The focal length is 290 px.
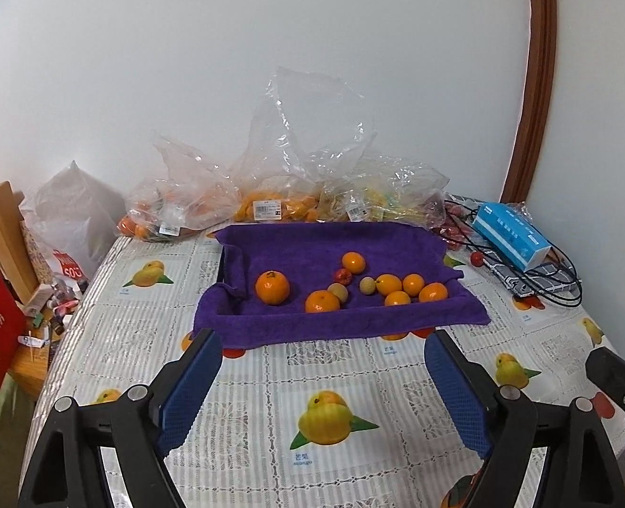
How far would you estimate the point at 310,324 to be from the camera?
0.326 m

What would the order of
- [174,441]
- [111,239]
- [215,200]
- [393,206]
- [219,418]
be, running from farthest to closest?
[111,239]
[393,206]
[215,200]
[219,418]
[174,441]

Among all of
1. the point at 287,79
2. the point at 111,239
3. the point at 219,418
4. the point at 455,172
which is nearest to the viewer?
the point at 219,418

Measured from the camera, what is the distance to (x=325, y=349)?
1.080 feet

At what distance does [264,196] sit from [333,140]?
16.5 cm

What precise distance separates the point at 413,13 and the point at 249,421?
74.6 cm

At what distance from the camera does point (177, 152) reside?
0.392 m

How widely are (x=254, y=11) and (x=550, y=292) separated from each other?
2.494 ft

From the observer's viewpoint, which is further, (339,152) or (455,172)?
(455,172)

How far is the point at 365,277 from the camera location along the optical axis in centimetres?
40.0

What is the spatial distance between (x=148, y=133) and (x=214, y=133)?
15.5 cm

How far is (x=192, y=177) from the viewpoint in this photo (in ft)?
1.368

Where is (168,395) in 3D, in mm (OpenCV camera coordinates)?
(-41, 40, 68)

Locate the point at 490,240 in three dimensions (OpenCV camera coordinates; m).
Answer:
(0.355, -0.027, 0.504)

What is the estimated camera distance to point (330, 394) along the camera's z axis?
10.99 inches

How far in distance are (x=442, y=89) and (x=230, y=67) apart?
0.462 metres

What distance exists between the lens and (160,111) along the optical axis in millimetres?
505

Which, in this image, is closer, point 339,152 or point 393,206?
point 339,152

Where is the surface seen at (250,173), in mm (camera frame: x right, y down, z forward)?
(-91, -117, 411)

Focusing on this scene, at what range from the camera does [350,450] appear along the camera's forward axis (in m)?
0.224

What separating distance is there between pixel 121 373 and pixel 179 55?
1.866ft

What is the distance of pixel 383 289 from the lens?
1.248ft

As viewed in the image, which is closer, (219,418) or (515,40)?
(219,418)
